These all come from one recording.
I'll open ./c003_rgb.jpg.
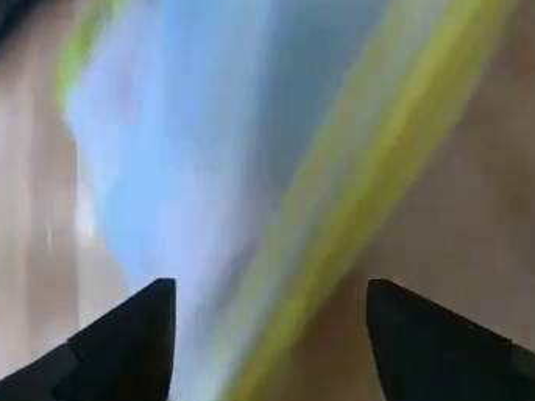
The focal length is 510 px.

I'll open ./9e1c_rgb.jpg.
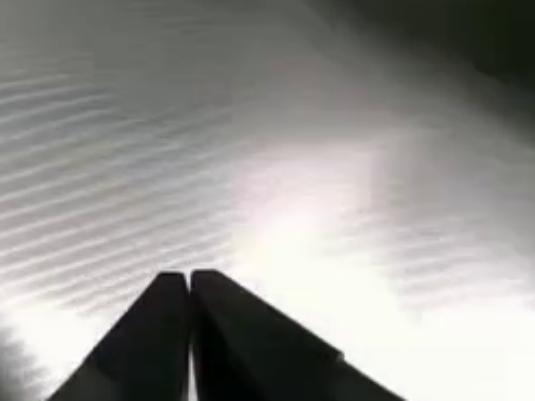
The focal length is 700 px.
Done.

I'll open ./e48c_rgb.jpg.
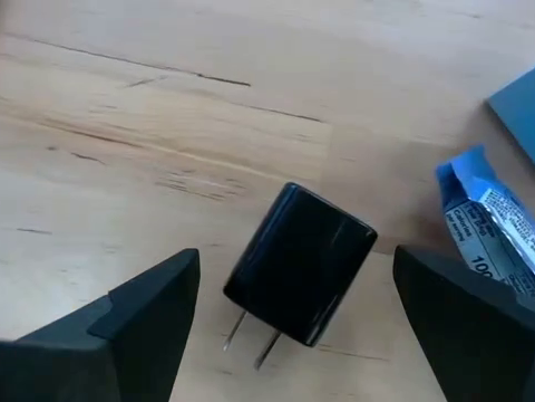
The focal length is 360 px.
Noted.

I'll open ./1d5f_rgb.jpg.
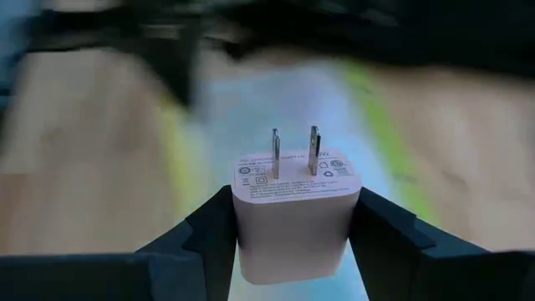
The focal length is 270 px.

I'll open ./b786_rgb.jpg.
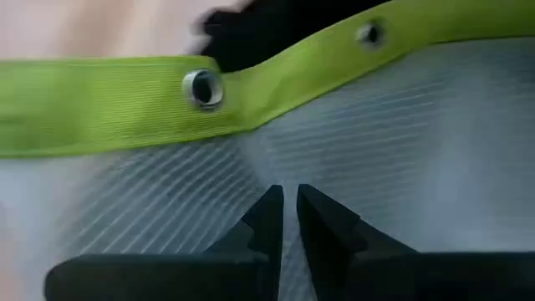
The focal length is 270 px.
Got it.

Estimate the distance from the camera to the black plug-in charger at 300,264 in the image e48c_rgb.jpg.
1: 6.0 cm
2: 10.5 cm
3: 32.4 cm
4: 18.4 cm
2: 10.5 cm

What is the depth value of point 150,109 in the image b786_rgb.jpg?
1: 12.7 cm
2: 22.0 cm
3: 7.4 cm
1: 12.7 cm

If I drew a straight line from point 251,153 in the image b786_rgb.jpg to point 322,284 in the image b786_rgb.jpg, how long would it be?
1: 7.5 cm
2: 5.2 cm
1: 7.5 cm

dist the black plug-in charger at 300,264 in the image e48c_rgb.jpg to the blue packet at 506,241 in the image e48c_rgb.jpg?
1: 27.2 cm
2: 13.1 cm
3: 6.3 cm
3: 6.3 cm

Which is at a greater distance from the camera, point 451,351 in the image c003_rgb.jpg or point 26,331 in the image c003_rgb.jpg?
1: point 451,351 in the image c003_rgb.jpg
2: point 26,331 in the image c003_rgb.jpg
2: point 26,331 in the image c003_rgb.jpg

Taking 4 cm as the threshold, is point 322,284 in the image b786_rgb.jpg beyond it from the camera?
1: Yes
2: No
1: Yes

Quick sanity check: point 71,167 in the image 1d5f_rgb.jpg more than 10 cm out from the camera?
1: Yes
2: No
1: Yes

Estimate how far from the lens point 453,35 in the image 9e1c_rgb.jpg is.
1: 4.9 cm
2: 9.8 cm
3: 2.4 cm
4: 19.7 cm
4: 19.7 cm

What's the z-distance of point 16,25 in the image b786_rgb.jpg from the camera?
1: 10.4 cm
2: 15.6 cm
2: 15.6 cm

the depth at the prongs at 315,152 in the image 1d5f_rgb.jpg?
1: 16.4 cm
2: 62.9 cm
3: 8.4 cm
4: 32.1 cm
3: 8.4 cm

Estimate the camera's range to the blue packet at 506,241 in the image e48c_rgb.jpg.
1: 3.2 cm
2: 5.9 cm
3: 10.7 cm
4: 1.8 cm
3: 10.7 cm

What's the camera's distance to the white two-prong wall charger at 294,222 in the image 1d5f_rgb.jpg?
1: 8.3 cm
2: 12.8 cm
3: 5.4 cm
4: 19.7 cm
1: 8.3 cm

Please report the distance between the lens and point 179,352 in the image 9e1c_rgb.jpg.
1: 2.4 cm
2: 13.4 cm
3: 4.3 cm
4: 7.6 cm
4: 7.6 cm

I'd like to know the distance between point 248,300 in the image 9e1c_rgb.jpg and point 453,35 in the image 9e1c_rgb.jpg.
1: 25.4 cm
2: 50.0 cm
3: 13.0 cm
3: 13.0 cm

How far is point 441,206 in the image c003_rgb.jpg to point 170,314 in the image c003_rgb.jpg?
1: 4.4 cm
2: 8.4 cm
2: 8.4 cm

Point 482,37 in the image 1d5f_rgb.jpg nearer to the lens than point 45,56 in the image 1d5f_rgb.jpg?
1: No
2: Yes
2: Yes

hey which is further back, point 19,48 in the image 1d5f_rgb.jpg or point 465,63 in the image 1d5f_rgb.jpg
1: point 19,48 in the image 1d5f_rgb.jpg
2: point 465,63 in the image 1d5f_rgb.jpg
1: point 19,48 in the image 1d5f_rgb.jpg

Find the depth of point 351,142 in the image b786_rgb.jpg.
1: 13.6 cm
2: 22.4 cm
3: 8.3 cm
1: 13.6 cm

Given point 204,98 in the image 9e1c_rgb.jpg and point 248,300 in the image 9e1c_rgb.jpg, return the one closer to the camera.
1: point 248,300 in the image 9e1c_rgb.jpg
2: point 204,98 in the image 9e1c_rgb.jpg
1: point 248,300 in the image 9e1c_rgb.jpg

